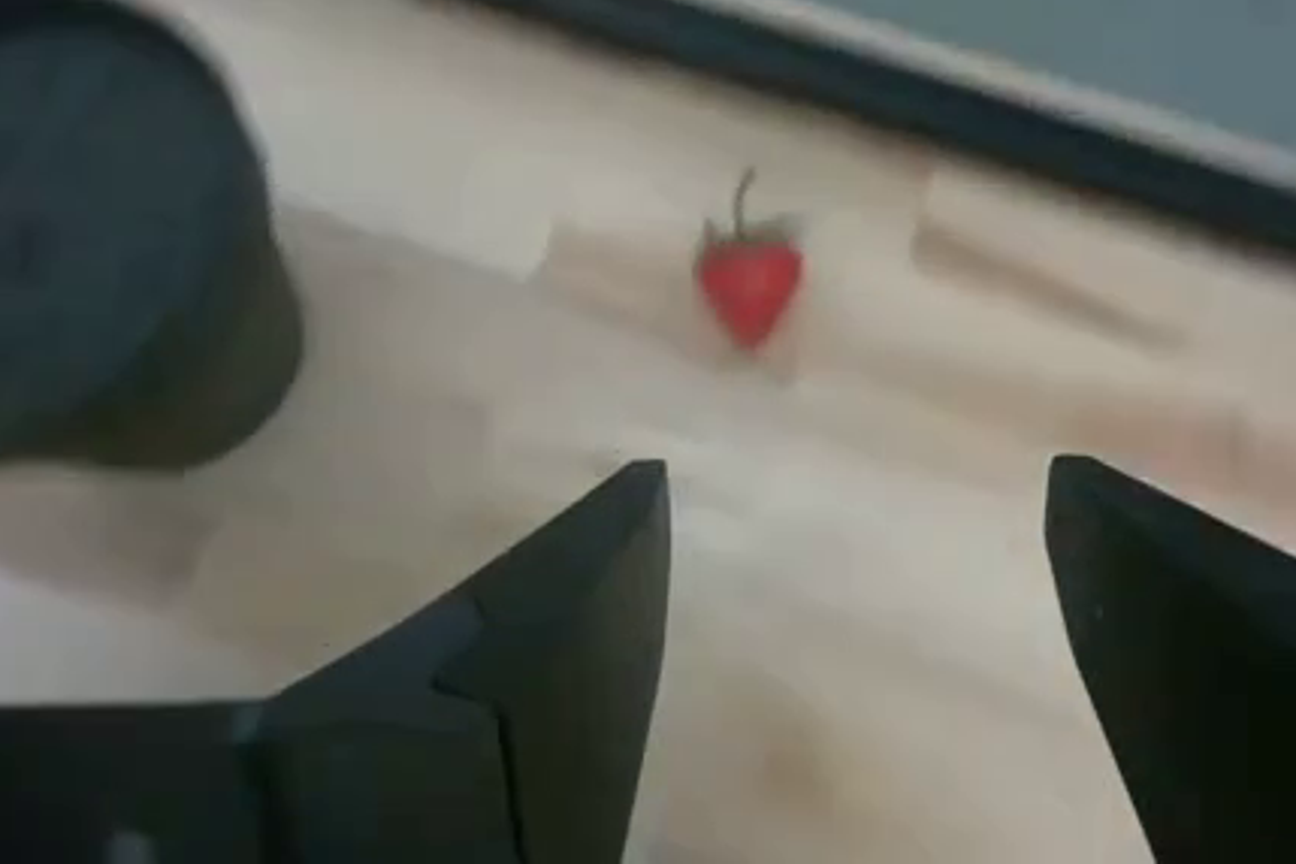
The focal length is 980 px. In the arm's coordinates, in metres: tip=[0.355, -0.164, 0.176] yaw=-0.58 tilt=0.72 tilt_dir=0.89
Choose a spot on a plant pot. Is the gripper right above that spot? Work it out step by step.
Plant pot: pixel (22, 231)
Going straight down, the gripper lands at: (746, 614)
Gap right in the picture: about -0.172 m
Gap up in the picture: about 0.077 m
Picture right, in the arm's axes = (cos(yaw), sin(yaw)) = (cos(-0.58), sin(-0.58)) = (0.836, -0.548)
Picture up, in the arm's axes = (-sin(yaw), cos(yaw)) = (0.548, 0.836)
Move = gap right * picture right + gap up * picture up = -0.172 * (0.836, -0.548) + 0.077 * (0.548, 0.836) = (-0.102, 0.159) m
Target = tip + move = (0.355, -0.164) + (-0.102, 0.159) = (0.253, -0.005) m
Distance to move = sqrt((-0.102)^2 + 0.159^2) = 0.189 m
Lined up (within 0.02 m)? 0.189 >= 0.02, so no
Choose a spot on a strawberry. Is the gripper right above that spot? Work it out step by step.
Strawberry: pixel (750, 282)
Going straight down, the gripper lands at: (746, 614)
Gap right in the picture: about -0.001 m
Gap up in the picture: about 0.098 m
Picture right, in the arm's axes = (cos(yaw), sin(yaw)) = (cos(-0.58), sin(-0.58)) = (0.836, -0.548)
Picture up, in the arm's axes = (-sin(yaw), cos(yaw)) = (0.548, 0.836)
Move = gap right * picture right + gap up * picture up = -0.001 * (0.836, -0.548) + 0.098 * (0.548, 0.836) = (0.053, 0.082) m
Target = tip + move = (0.355, -0.164) + (0.053, 0.082) = (0.408, -0.082) m
Distance to move = sqrt(0.053^2 + 0.082^2) = 0.098 m
Lined up (within 0.02 m)? 0.098 >= 0.02, so no
